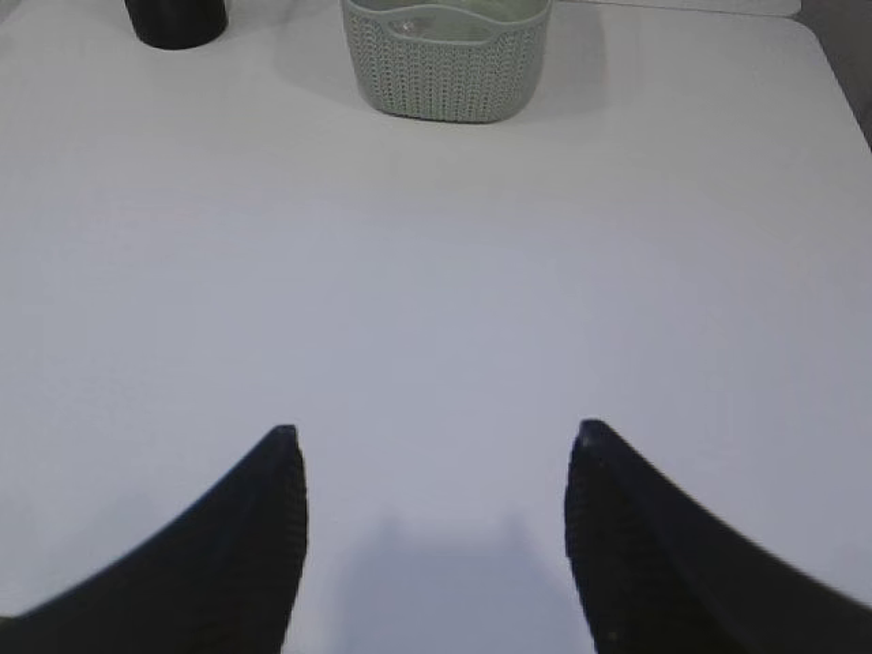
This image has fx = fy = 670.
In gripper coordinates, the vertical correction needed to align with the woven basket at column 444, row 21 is 5.8 cm up.
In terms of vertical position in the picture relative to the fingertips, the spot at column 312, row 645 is further down.
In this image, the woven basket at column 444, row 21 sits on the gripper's right.
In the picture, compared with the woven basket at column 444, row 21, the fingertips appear lower.
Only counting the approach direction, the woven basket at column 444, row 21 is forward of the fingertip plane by 38.5 cm.
